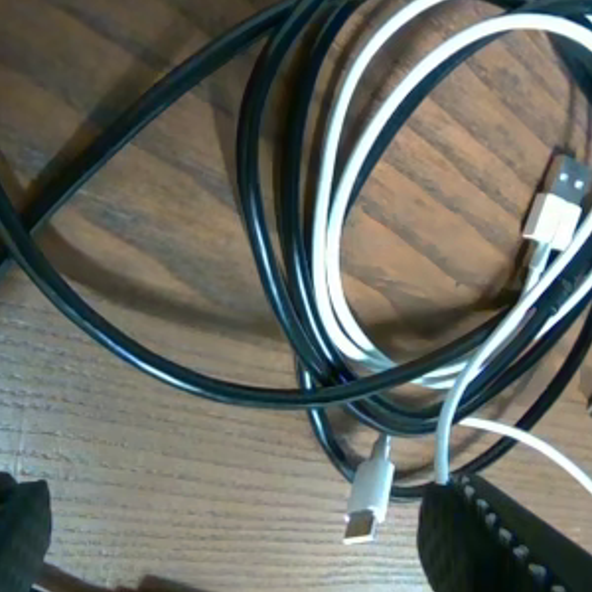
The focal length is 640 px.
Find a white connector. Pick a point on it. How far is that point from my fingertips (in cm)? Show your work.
Where the fingertips would meet: pixel (232, 512), depth ≈ 9.5 cm
White connector: pixel (375, 472), depth ≈ 17.0 cm
Forward = object depth − fingertip depth = 17.0 − 9.5 = 7.5 cm
Right of the fingertips ≈ 3.7 cm
Down from the fingertips ≈ 1.6 cm
Total distance = √(forward² + right² + down²) = √(7.5² + 3.7² + 1.6²) = 8.5 cm
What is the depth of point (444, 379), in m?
0.18
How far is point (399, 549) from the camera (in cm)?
20.7
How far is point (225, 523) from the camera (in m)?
0.17
